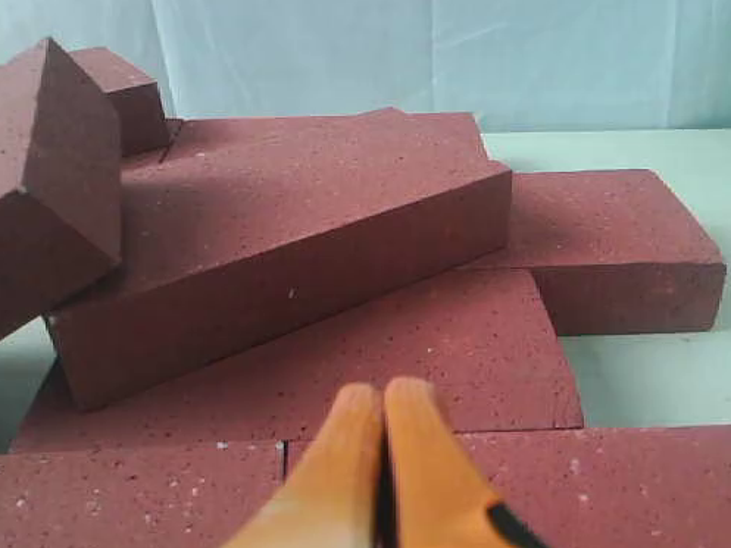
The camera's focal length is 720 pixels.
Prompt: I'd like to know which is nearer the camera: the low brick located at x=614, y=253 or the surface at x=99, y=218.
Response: the surface at x=99, y=218

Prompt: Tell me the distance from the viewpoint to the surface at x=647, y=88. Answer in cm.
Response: 65.5 centimetres

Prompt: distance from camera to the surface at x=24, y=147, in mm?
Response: 273 millimetres

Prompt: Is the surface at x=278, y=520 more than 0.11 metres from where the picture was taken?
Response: no

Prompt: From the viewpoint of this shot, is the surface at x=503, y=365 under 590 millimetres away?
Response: yes

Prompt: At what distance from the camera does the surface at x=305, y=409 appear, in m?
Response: 0.312 metres

